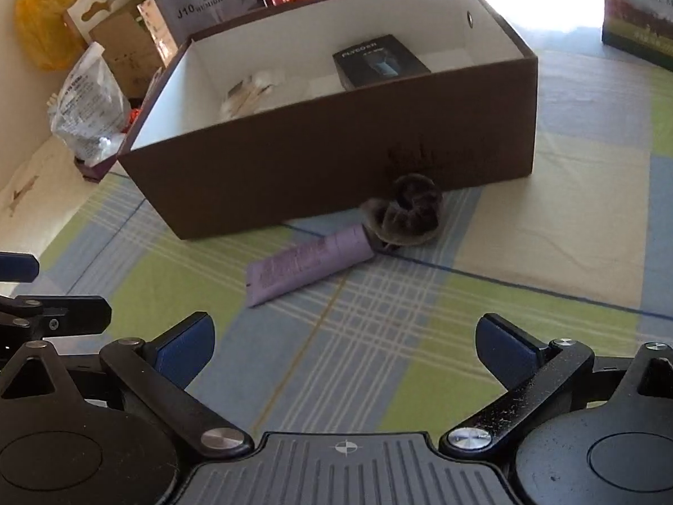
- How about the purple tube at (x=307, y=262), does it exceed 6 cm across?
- No
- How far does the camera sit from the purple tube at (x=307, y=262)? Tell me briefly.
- Maybe 32.3 cm.
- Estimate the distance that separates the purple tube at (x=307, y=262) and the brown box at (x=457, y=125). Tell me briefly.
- Best guess: 15.4 cm.
